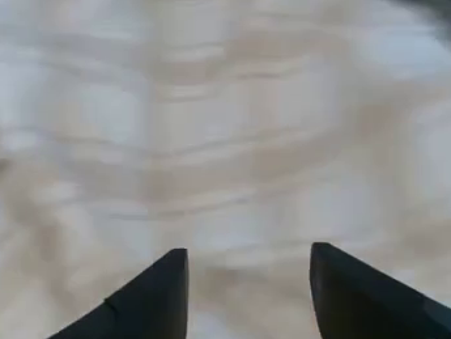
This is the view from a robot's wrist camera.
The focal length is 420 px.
[request] How far am I from the checked towel at (218, 152), measured at the fingertips? Answer in a sentence.
[reply] Distance is 7.0 in.
